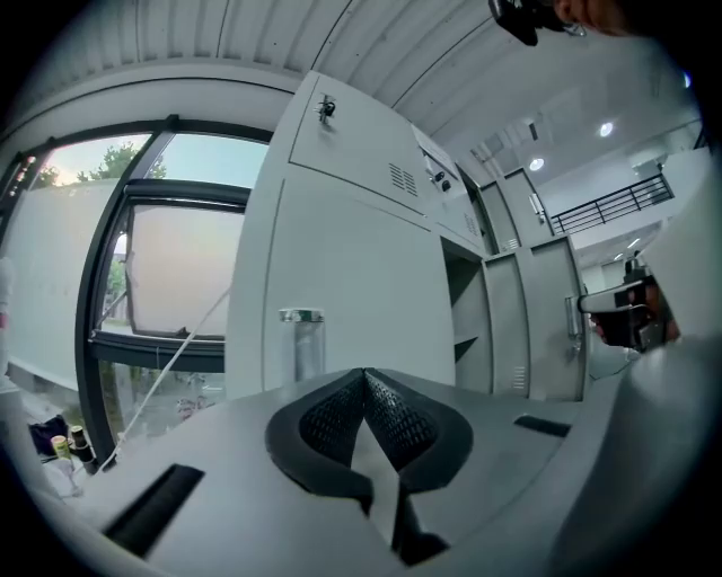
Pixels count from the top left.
Operator: pixel (460, 302) further than 92 centimetres from cam
Robot: No
Operator: What's the distance to pixel (322, 176) from the camera position? Write numbers in words.
Robot: Twenty centimetres
Operator: please estimate depth for pixel (329, 293)
Write numbers in words.
Robot: Eighteen centimetres
Operator: Work out whether pixel (469, 253) or pixel (423, 229) is the more distant one.
Robot: Pixel (469, 253)
Operator: How far back from the lens is pixel (425, 302)? Write numbers in words.
Robot: Twenty-five centimetres
Operator: Could you estimate how far pixel (372, 304) is from the camera? Write numbers in words.
Robot: Twenty centimetres
Operator: In three-dimensional space, how far apart are pixel (329, 293) and pixel (460, 302)? Write numbers in words.
Robot: Fifty-one centimetres
